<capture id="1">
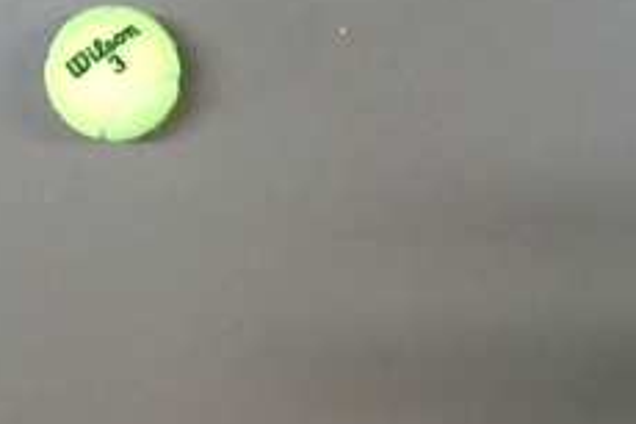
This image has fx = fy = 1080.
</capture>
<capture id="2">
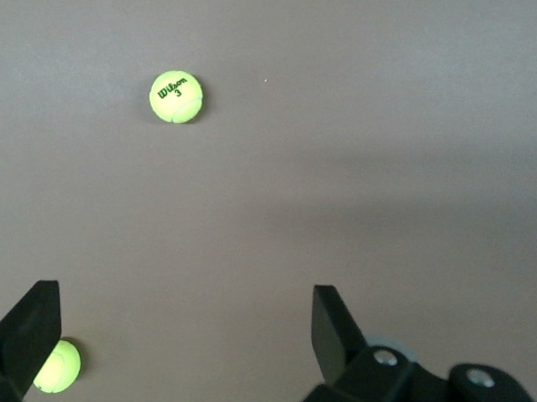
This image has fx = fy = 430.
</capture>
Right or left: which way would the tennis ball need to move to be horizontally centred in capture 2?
right
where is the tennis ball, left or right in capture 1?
left
